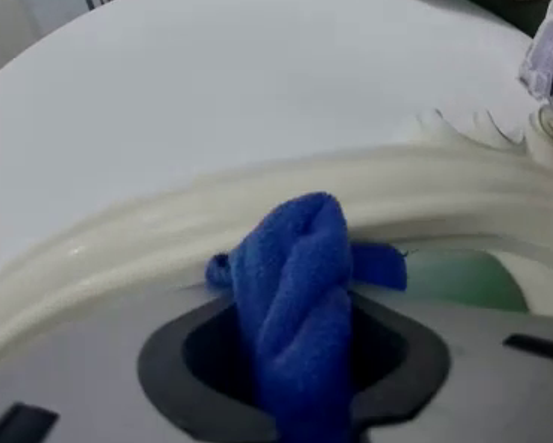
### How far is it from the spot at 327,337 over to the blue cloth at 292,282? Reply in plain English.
It comes to 0.8 in.

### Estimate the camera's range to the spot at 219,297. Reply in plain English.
The camera is 3.4 in from the spot at 219,297.

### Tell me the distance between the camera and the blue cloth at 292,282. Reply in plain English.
About 3.1 in.

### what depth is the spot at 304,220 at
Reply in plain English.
It's 3.3 in away.

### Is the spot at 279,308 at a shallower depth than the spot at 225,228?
Yes

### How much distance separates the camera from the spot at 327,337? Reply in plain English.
Looks like 2.9 in.

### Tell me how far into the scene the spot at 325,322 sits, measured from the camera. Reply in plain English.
Looks like 2.9 in.

